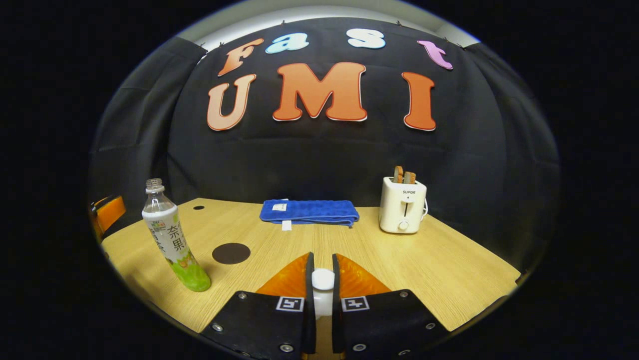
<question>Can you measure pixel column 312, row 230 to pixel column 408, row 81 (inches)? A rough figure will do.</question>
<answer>30</answer>
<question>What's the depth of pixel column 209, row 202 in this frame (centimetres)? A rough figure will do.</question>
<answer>67</answer>
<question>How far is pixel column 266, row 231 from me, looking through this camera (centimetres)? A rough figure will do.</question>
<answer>44</answer>
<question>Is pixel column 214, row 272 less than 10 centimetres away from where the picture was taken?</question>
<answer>no</answer>
